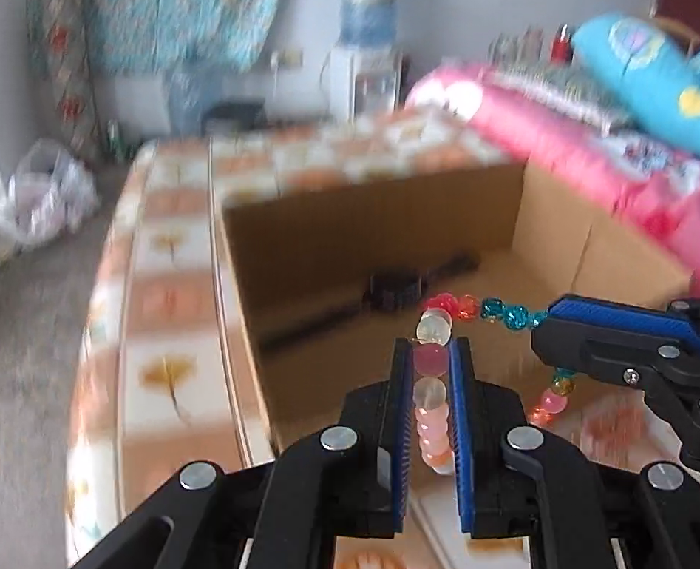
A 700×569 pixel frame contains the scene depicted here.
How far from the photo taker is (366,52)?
1771 mm

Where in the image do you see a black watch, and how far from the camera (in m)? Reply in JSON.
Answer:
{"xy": [387, 288], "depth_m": 0.403}

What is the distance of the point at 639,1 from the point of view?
6.889 feet

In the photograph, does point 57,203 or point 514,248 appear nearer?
point 514,248

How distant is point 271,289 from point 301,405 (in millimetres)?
125

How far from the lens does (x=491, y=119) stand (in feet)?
2.344

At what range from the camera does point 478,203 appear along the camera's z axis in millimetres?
436

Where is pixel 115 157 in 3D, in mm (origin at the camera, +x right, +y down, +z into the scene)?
(-1056, -520, 1762)

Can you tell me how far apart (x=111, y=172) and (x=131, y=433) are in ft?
5.696

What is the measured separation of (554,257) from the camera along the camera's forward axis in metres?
0.407

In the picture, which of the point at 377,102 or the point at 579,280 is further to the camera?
the point at 377,102

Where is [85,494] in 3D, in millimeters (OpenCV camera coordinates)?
(-195, 151, 260)

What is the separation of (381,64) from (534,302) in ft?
5.641

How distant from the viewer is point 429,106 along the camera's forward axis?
2.571 feet

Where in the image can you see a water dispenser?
(365, 38)

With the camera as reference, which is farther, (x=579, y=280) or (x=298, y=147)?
(x=298, y=147)

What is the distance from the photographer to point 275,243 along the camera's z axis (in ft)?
1.275

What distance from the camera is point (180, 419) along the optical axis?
31.7cm

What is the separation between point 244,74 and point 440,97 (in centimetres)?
133.0

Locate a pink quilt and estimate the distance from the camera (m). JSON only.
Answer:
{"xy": [577, 140], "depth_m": 0.604}

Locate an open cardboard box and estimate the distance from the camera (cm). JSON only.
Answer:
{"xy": [369, 214], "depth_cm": 40.7}
